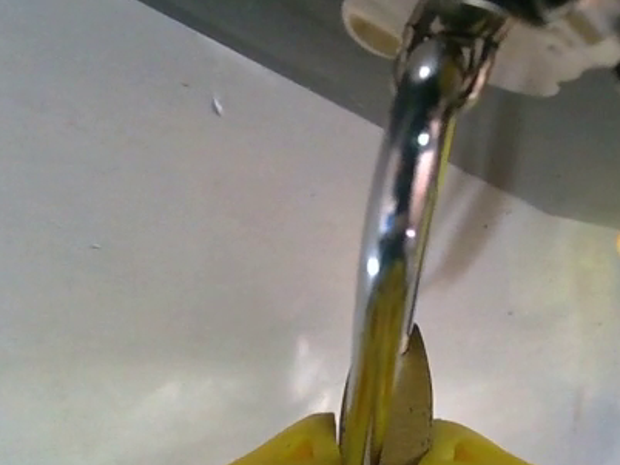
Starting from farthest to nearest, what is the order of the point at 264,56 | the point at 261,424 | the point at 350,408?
the point at 261,424
the point at 264,56
the point at 350,408

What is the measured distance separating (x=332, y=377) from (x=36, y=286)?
6.1 centimetres

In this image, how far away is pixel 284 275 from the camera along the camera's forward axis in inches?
4.50

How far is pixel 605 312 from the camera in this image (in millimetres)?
191

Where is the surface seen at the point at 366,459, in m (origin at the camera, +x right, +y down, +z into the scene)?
(0.007, 0.028, 0.073)

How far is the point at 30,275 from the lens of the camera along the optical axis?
89 millimetres

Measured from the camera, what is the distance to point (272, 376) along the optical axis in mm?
118

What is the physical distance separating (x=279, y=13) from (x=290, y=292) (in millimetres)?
54

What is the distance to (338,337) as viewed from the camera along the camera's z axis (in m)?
0.125

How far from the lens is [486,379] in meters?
0.159

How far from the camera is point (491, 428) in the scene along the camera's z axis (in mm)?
166

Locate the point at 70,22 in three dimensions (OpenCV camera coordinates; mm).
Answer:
(-32, -28, 85)

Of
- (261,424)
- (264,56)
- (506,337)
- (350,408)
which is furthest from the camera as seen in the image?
(506,337)

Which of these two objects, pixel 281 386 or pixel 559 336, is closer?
pixel 281 386

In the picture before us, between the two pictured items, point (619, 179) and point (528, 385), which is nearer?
point (619, 179)

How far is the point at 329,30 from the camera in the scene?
79mm

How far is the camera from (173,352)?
10.5cm

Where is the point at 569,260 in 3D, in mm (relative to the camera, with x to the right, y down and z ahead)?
(76, 8, 171)

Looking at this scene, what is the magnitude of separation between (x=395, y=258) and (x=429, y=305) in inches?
3.16

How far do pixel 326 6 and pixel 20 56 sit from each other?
4.1 centimetres

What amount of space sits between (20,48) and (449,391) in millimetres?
119

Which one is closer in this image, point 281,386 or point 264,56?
point 264,56

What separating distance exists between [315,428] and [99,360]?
0.036 metres
